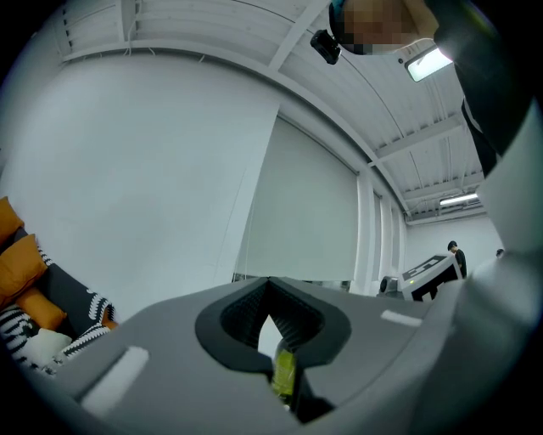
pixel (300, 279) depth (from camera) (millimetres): 1005
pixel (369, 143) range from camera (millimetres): 1517
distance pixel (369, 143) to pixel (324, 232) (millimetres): 1661
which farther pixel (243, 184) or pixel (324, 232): pixel (324, 232)
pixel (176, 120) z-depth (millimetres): 592
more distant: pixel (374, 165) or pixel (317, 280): pixel (374, 165)
